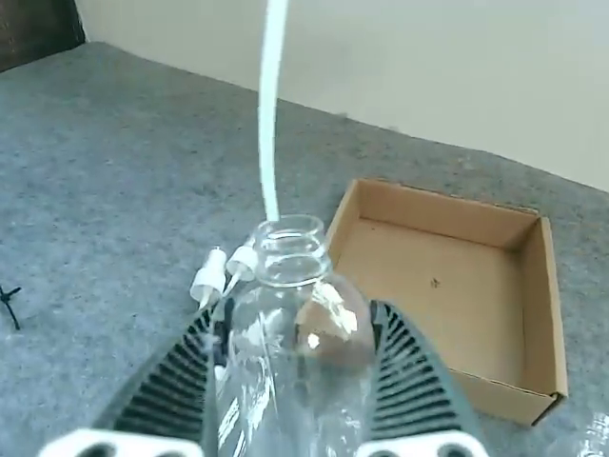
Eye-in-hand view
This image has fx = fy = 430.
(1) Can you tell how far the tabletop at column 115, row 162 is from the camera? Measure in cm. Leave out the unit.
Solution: 44.3
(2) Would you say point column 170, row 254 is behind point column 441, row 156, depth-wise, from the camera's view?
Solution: No.
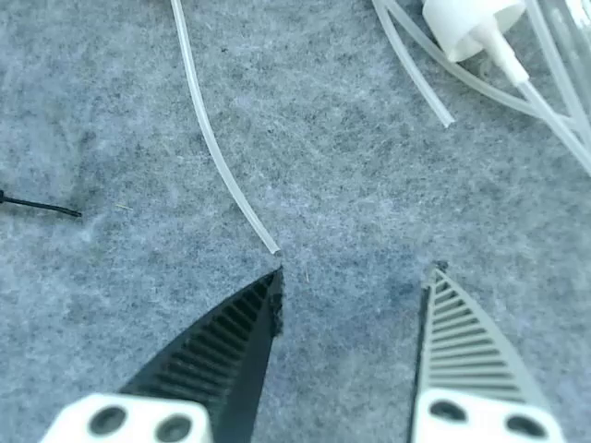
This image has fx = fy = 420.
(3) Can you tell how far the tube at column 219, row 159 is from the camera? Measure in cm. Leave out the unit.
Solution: 13.9
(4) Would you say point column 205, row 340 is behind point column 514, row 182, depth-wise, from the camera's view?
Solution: No.
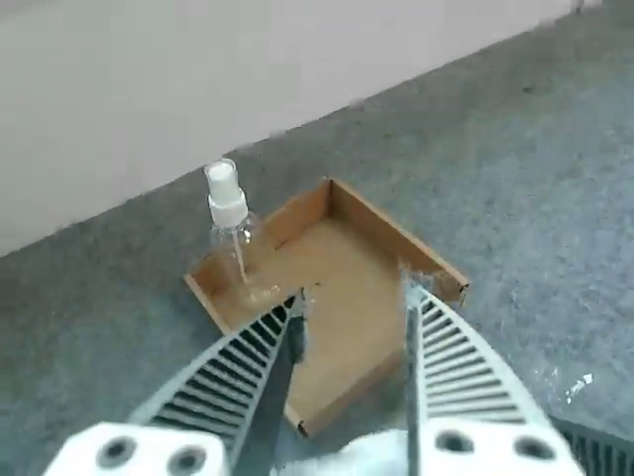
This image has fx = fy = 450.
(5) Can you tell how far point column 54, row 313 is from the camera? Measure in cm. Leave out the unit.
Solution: 39.4
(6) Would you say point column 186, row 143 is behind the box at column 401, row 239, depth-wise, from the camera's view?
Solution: Yes.
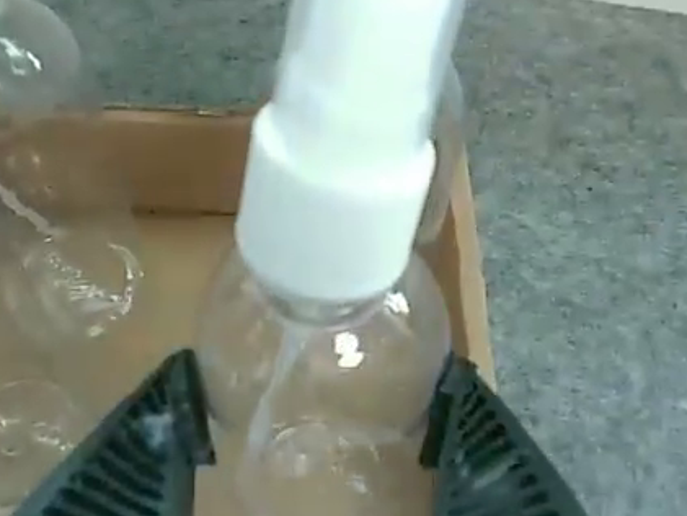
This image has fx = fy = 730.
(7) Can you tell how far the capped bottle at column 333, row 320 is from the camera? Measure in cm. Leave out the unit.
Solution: 10.3
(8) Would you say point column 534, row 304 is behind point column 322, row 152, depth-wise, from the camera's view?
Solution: Yes.
